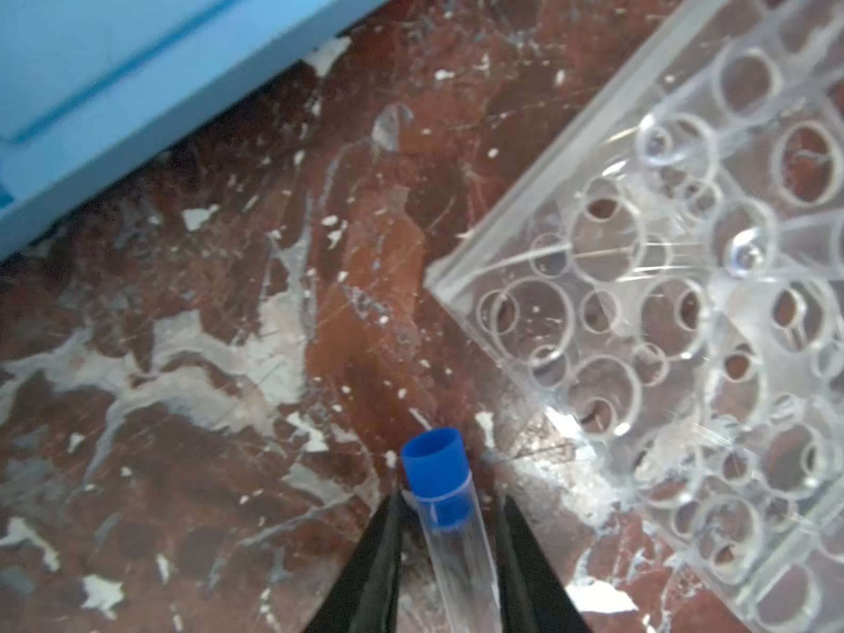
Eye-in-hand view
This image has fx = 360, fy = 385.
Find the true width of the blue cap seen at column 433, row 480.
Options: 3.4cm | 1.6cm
1.6cm
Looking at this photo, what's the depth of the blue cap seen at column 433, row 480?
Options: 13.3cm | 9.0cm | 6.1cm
9.0cm
